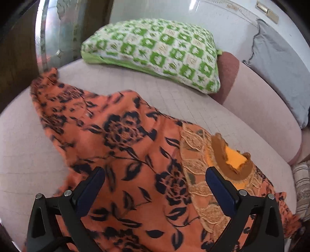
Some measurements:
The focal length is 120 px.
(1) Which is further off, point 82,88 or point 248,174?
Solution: Point 82,88.
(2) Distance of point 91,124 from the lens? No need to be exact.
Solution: Around 17 cm.
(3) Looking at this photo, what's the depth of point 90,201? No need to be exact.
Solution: Around 7 cm.
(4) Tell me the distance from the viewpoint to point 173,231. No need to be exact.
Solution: Around 11 cm.
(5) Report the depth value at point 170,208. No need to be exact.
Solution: Around 13 cm.
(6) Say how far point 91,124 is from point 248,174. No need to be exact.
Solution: Around 33 cm.
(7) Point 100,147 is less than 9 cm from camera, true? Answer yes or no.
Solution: No.
